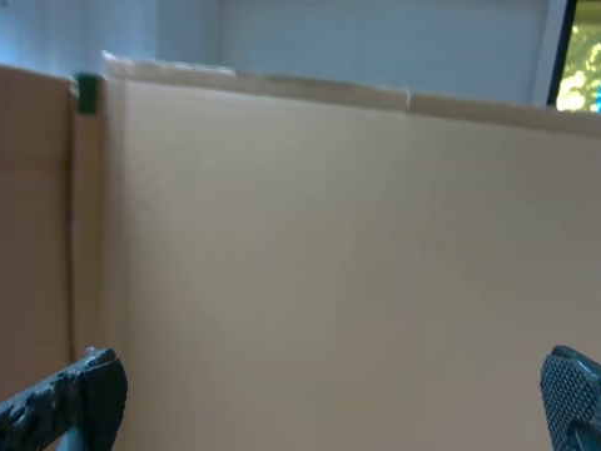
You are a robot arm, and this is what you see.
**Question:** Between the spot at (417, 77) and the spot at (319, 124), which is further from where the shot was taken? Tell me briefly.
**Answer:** The spot at (417, 77) is further away.

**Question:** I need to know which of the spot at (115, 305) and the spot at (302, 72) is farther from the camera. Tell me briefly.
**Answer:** The spot at (302, 72) sits farther back.

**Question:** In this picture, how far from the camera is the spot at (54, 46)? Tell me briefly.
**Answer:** Estimated at 231.5 cm.

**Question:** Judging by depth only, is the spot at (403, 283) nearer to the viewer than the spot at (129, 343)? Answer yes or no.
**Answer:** yes

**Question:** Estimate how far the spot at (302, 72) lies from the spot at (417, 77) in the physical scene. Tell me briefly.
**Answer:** Around 64.6 cm.

